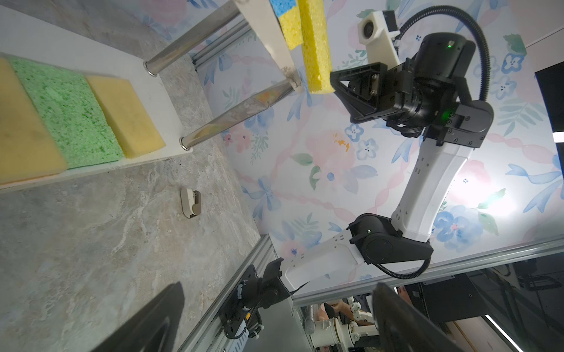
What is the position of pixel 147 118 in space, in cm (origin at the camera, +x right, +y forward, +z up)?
(-22.5, 34.1, 9.8)

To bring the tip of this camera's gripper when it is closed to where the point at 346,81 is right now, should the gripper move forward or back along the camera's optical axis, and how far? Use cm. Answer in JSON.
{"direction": "forward", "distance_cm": 20.1}

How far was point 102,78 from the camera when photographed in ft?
0.958

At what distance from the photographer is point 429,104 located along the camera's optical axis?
1.029ft

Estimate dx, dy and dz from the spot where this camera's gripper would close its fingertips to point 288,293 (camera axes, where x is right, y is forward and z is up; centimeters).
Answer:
(2.7, 38.2, -20.9)

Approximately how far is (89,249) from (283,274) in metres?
0.361

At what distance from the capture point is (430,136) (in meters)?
0.347

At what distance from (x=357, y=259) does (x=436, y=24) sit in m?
0.703

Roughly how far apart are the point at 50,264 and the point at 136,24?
57.7 cm

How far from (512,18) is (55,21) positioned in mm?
1074

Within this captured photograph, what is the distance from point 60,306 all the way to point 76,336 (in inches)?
1.57

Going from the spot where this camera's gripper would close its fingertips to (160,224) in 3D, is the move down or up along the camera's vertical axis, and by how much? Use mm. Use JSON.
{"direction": "down", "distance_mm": 34}

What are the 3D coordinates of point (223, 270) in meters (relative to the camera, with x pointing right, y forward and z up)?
(-0.143, 0.520, -0.225)

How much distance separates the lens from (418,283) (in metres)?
0.807

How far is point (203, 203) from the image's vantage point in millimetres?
535

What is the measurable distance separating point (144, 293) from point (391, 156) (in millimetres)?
748

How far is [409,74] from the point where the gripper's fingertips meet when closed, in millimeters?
306

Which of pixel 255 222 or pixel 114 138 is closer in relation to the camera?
pixel 114 138

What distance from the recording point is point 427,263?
1.263 feet

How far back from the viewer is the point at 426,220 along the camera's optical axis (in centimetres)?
36.8

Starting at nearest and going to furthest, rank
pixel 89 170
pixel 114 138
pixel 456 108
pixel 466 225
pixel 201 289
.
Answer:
pixel 89 170
pixel 114 138
pixel 456 108
pixel 201 289
pixel 466 225

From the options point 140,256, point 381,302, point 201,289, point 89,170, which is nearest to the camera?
point 381,302

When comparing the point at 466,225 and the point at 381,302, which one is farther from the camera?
the point at 466,225

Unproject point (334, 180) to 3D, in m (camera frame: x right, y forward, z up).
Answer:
(0.211, 0.739, -0.006)

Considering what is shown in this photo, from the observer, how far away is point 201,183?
55.7 centimetres

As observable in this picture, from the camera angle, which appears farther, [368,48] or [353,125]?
[353,125]

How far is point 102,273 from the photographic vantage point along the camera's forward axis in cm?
28.4
